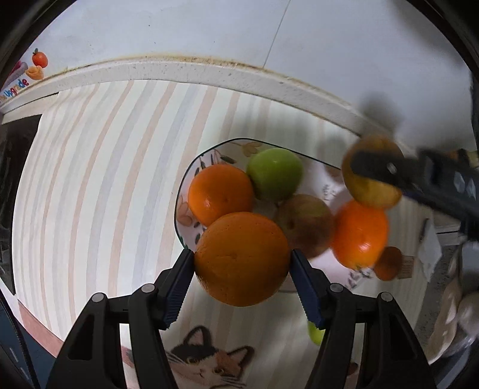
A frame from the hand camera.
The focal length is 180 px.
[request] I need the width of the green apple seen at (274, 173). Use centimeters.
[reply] 5.5 centimeters
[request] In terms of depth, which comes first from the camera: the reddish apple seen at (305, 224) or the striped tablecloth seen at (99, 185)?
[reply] The reddish apple
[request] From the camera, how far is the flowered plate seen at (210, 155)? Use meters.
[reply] 0.188 meters
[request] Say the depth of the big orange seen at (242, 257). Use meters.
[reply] 0.094 meters
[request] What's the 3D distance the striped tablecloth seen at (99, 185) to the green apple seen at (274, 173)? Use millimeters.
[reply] 214 millimeters
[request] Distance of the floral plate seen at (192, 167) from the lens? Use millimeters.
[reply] 181 millimeters
